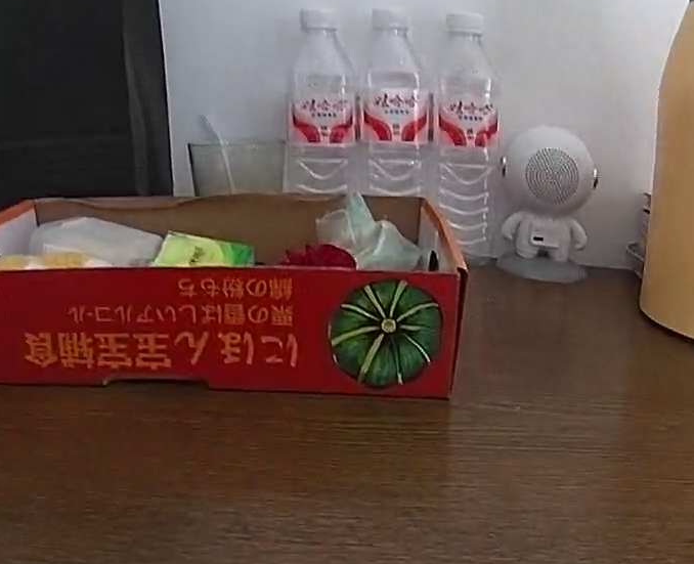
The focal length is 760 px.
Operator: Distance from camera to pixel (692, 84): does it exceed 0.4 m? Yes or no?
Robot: yes
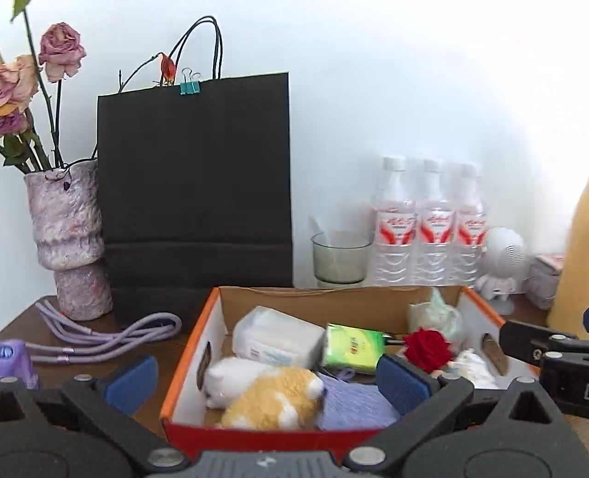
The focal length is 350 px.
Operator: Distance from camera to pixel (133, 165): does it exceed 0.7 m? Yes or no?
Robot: no
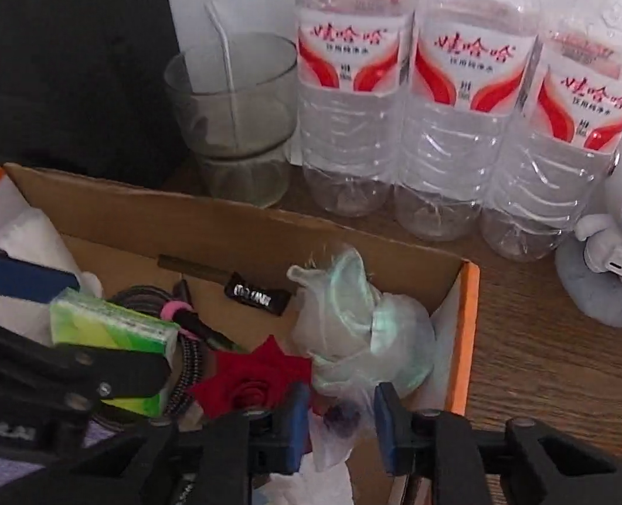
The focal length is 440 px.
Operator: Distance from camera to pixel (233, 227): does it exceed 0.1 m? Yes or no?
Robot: yes
